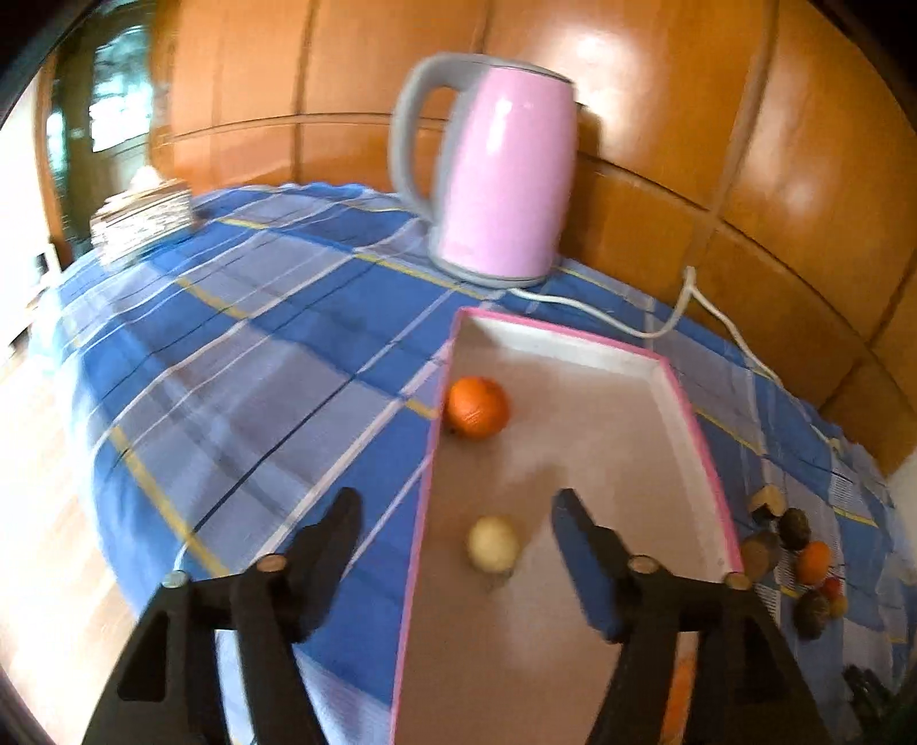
Would you say the pink tray or the orange fruit at pixel (475,402) is farther from the camera?

orange fruit

For my lab report, what is the width of the orange fruit at pixel (475,402), in mm? Just the number.

36

depth from camera for the pink kettle
Answer in mm. Just the number.

303

